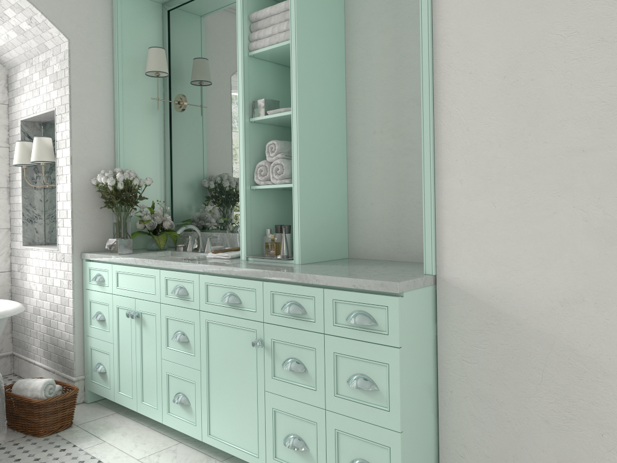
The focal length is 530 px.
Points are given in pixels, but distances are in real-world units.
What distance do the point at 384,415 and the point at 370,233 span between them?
3.84ft

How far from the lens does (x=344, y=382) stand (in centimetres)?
241

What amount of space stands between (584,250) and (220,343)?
191cm

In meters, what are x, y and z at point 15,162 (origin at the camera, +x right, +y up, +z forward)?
(-2.41, 0.38, 4.41)

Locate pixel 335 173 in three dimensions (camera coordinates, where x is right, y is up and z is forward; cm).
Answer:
(16, 21, 320)

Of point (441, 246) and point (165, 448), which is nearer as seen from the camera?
point (441, 246)

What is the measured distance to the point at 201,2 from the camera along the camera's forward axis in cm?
421

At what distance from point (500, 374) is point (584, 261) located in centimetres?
59

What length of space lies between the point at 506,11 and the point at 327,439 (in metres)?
2.03

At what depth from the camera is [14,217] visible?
4.75m

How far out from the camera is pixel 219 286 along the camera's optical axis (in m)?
2.98

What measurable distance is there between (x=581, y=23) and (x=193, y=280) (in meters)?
2.33

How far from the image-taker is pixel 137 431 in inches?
138

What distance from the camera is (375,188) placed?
314 centimetres

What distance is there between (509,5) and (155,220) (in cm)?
295

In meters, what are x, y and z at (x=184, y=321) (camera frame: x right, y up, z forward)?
(-0.75, -0.67, 3.20)

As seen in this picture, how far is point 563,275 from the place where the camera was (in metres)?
2.06

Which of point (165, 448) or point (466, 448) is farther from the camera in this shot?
point (165, 448)

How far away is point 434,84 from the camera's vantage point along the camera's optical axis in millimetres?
2417

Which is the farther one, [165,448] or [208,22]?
[208,22]

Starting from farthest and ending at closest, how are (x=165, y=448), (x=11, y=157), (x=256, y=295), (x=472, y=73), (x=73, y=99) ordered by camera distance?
1. (x=11, y=157)
2. (x=73, y=99)
3. (x=165, y=448)
4. (x=256, y=295)
5. (x=472, y=73)

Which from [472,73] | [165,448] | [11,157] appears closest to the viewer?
[472,73]

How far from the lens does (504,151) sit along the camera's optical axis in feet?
7.25
